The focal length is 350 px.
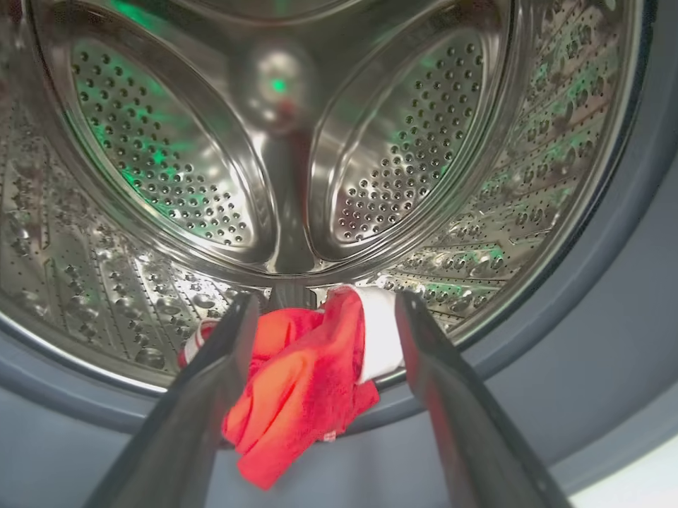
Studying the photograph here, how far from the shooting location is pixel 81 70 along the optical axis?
36.0 cm

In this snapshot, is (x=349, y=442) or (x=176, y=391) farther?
(x=349, y=442)

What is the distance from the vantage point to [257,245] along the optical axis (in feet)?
1.553

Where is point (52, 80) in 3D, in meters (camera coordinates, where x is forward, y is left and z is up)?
(0.357, 0.308, 0.188)

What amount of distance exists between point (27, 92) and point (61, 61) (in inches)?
1.95

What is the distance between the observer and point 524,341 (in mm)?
146

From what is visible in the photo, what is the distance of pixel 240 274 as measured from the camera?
1.511 ft

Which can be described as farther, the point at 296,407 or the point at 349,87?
the point at 349,87

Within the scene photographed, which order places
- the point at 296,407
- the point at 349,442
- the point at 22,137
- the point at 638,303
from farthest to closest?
the point at 22,137
the point at 349,442
the point at 296,407
the point at 638,303

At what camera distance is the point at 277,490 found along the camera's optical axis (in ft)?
0.532

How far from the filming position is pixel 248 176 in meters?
0.425

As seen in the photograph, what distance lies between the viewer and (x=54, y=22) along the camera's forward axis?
1.090 feet

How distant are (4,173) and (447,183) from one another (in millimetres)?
461

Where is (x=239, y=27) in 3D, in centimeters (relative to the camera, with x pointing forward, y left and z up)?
(34.9, 10.0, 22.8)

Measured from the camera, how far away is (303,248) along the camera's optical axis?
469 mm

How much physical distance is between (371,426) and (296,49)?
35.9 centimetres

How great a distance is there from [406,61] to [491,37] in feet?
0.278
